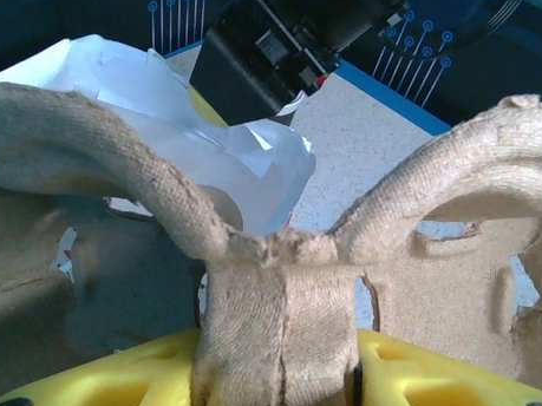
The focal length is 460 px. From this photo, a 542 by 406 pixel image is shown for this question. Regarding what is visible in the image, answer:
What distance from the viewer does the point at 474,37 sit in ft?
2.298

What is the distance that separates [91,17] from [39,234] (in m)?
0.631

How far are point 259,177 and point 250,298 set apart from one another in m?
0.271

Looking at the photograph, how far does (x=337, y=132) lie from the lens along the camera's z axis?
28.61 inches

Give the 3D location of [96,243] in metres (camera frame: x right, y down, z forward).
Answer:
(-0.039, 0.009, 0.103)

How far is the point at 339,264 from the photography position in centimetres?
6.6

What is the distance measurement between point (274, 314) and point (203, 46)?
21.2cm

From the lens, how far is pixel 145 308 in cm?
10.1

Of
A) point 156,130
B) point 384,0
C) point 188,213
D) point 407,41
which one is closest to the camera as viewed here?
point 188,213

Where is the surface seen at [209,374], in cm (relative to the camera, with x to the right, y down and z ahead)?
(-0.9, 2.5, 6.8)

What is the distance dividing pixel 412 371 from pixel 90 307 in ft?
0.242

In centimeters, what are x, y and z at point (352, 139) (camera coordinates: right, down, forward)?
(12.8, -10.0, 72.1)

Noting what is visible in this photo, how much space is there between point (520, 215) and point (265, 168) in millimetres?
253

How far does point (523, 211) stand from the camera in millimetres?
79

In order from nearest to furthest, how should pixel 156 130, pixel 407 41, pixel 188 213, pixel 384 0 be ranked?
pixel 188 213
pixel 384 0
pixel 156 130
pixel 407 41

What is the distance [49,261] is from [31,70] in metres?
0.252

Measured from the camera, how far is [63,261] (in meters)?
0.110

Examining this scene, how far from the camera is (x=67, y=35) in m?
0.628

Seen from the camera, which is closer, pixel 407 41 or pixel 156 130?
pixel 156 130

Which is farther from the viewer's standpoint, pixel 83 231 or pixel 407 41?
pixel 407 41

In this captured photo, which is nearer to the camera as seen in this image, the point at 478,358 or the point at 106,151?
the point at 106,151

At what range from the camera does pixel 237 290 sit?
0.217 ft

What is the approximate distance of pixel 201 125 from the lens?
1.162 feet
